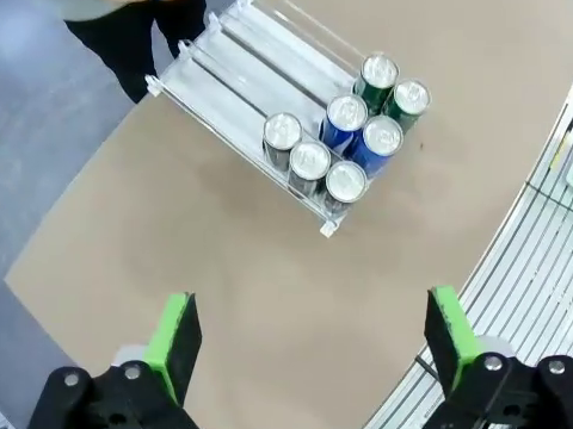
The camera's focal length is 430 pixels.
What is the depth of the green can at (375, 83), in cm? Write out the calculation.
Physical size ~ 4.6 cm
Edges: (360, 76), (390, 91)
Size in pixels = sqrt((390 - 360)**2 + (91 - 76)**2) = 34 px
Distance from the camera = focal length * physical size / size in pixels = 430 * 4.6 / 34 = 58.2 cm
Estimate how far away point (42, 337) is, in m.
1.311
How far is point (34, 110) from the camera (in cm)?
153.9
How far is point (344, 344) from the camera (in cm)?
60.1
